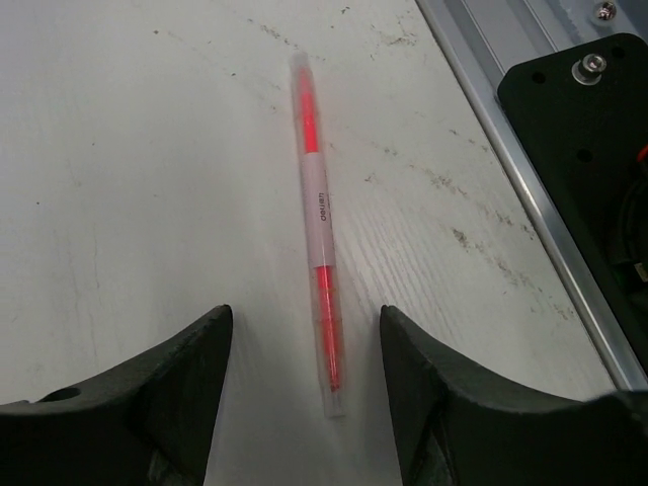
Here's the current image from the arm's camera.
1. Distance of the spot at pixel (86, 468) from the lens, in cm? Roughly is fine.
Depth: 6 centimetres.
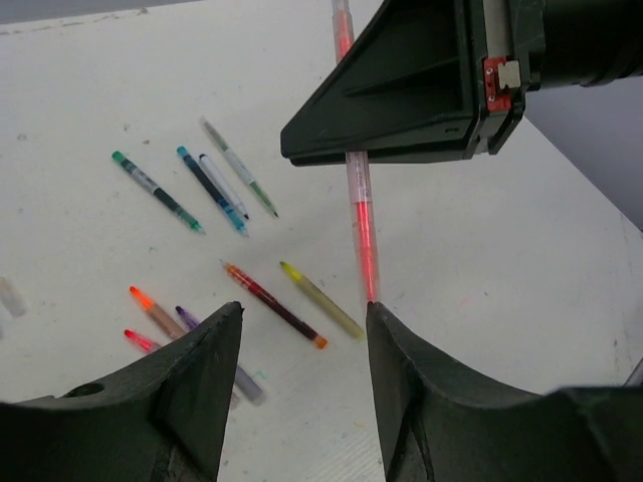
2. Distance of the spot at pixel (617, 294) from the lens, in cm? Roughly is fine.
Depth: 48 centimetres.
